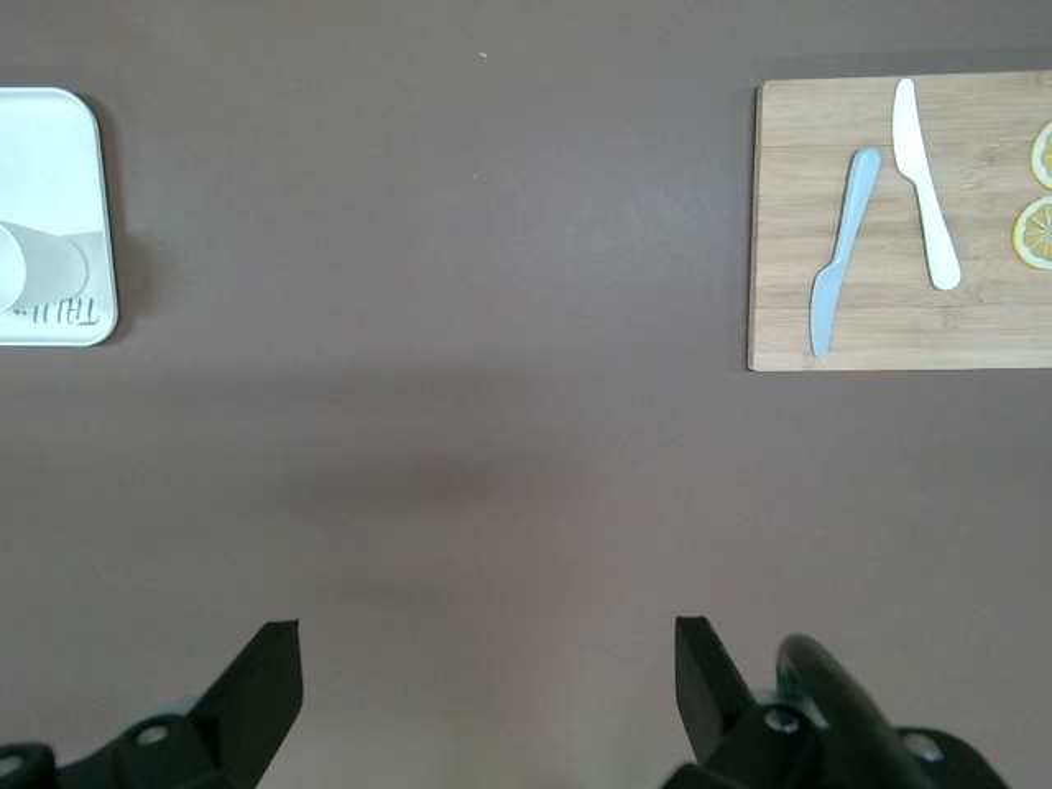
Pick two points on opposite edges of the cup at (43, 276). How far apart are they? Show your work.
True size ≈ 6.1 cm
Edges: (43, 232), (43, 303)
Size in the image = 303 - 232 = 71 px
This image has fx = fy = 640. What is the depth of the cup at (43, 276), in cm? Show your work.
Depth = focal length × true size / size in the image = 640 × 6.1 / 71 = 55.0 cm
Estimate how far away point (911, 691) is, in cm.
60.7
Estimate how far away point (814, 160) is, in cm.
52.1
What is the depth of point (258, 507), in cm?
60.4
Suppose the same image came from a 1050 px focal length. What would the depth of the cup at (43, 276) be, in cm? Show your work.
Depth = focal length × true size / size in the image = 1050 × 6.1 / 71 = 90.2 cm
